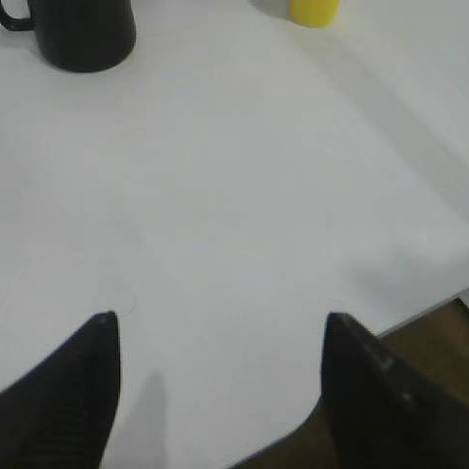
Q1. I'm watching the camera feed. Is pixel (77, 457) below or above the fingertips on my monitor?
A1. below

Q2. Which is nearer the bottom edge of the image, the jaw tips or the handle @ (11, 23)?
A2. the jaw tips

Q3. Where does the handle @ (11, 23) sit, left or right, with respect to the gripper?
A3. left

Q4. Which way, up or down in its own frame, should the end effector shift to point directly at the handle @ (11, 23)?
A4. up

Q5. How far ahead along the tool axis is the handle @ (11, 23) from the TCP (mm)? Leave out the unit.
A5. 359

